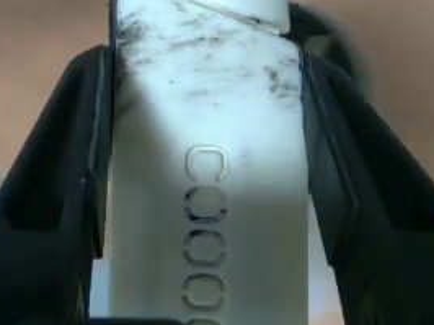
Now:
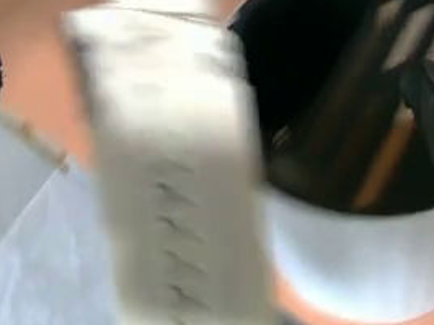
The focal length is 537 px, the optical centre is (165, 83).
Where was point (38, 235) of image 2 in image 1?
out of view
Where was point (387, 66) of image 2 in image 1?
hidden
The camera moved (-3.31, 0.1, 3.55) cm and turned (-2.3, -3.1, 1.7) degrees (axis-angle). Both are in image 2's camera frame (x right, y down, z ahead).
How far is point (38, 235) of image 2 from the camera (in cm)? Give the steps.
Same point in image 1: out of view, so can't triangulate
Estimated depth ≈ 153.6 cm
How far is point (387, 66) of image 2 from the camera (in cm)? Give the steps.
Same point in image 1: hidden, so can't triangulate
Estimated depth ≈ 23.4 cm
